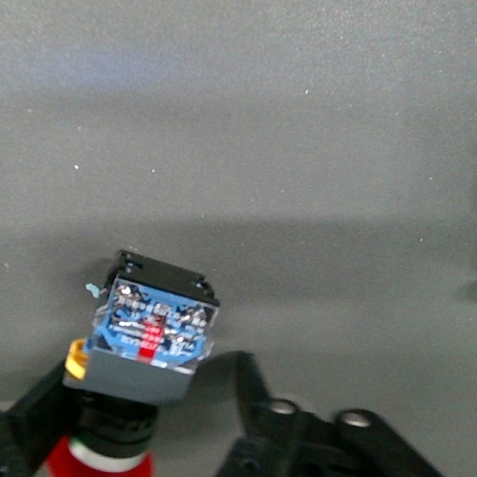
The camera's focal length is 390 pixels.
Find the gripper-frame vertical offset from the pointing axis to the red-capped button at (154, 339). No need to be exact.
=> Up: 4 cm
